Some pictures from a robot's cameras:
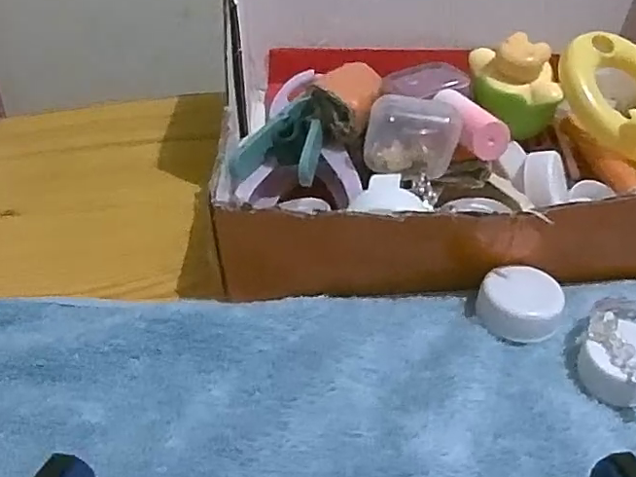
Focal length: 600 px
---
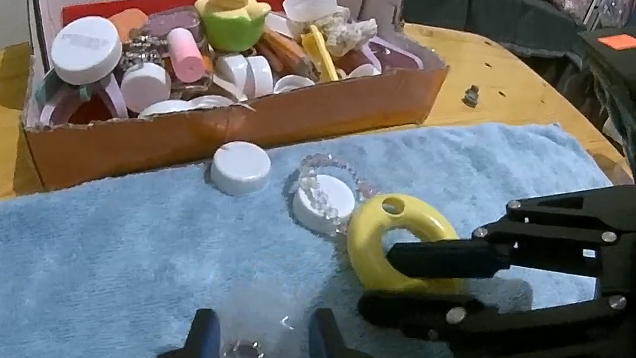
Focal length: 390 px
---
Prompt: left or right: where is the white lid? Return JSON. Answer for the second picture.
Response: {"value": "left"}

